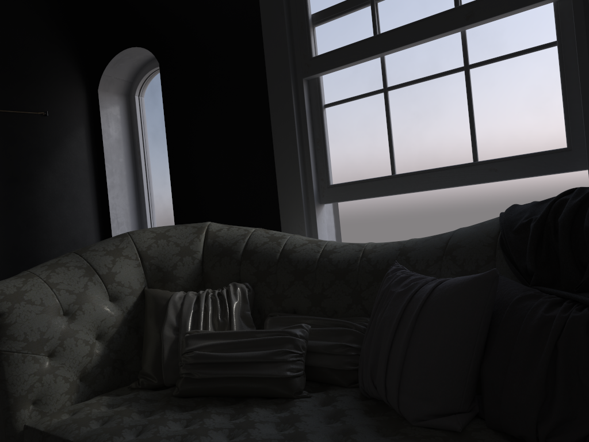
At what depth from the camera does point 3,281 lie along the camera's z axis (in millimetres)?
2131

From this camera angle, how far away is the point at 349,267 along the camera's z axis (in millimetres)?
2158

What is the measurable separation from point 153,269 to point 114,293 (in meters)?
0.21

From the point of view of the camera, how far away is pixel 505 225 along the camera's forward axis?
1.75 meters

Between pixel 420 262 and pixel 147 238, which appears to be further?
pixel 147 238

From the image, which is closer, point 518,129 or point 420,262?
point 420,262

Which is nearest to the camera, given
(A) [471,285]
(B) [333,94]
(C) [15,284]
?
(A) [471,285]

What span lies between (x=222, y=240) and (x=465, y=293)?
1.38 metres

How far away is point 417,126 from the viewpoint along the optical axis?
258 cm

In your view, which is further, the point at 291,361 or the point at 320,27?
the point at 320,27

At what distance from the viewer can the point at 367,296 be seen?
2049 mm

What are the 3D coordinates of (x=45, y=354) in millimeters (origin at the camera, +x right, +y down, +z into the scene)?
(-1005, 495, 2055)

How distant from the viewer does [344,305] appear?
6.90 ft

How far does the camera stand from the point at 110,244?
8.07 feet

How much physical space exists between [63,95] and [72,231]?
1.12 metres

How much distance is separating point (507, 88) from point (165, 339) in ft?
6.15

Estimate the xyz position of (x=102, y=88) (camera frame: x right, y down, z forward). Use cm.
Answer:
(-164, -122, 435)

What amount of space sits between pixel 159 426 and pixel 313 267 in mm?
921

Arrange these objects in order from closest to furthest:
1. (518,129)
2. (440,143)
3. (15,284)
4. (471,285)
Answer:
(471,285), (15,284), (518,129), (440,143)

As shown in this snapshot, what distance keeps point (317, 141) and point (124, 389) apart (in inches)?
64.9

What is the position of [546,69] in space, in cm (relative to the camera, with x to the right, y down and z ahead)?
(109, -70, 221)

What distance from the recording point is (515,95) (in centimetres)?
229

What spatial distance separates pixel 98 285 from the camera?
7.53 feet
